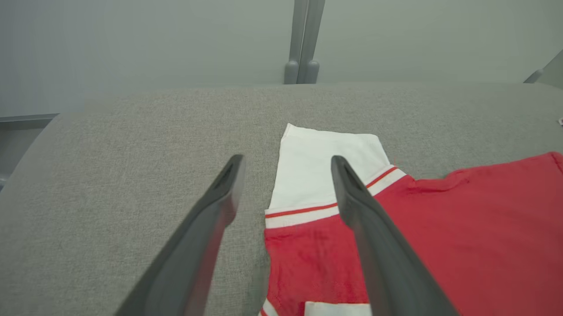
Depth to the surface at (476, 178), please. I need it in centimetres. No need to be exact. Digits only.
25
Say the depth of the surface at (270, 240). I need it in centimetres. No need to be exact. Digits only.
20
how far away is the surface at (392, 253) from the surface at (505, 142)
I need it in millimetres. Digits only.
387
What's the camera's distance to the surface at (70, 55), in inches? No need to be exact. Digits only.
21
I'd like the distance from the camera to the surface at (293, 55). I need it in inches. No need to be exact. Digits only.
24
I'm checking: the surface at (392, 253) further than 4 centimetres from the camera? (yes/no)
Yes.
